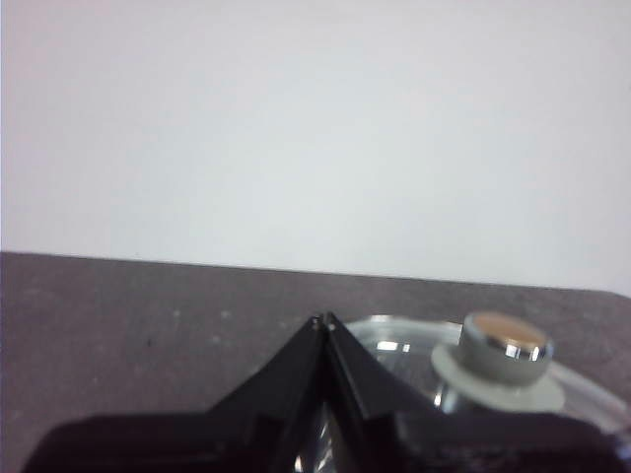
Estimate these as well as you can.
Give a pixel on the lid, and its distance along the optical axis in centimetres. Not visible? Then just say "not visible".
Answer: column 498, row 378, 22.7 cm
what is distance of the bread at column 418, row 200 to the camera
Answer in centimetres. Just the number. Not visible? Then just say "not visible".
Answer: not visible
